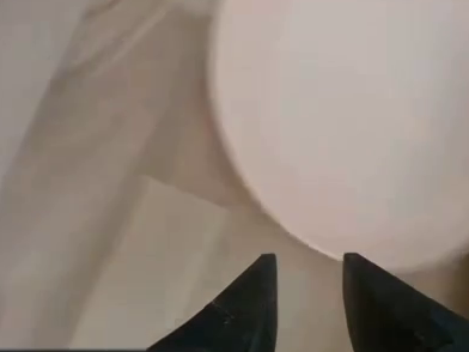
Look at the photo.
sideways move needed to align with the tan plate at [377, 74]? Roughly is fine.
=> 4 cm to the right.
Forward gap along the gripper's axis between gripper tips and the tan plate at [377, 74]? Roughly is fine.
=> 11 cm.
